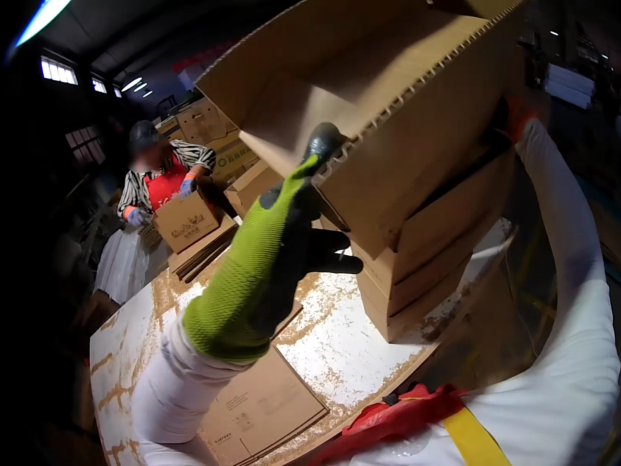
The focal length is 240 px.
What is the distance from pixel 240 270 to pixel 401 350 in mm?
697

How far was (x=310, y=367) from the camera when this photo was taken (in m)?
0.687

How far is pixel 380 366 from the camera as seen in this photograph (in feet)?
2.035

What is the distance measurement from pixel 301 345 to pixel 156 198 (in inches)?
43.77

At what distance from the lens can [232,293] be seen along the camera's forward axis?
0.114 meters

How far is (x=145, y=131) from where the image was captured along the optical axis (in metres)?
0.937

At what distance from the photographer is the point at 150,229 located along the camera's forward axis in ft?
10.591

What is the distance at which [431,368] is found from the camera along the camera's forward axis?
119.4 cm

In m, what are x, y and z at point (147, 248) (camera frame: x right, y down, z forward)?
(-2.847, 0.284, 3.432)

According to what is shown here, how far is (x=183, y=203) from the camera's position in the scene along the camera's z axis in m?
1.037

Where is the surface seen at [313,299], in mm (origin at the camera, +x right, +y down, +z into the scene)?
(7, 249, 874)

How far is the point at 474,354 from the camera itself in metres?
1.215

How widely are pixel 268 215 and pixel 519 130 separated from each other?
0.360m

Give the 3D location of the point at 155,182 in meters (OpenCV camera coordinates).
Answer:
(-0.894, -0.276, 1.134)

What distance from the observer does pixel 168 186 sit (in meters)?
1.185
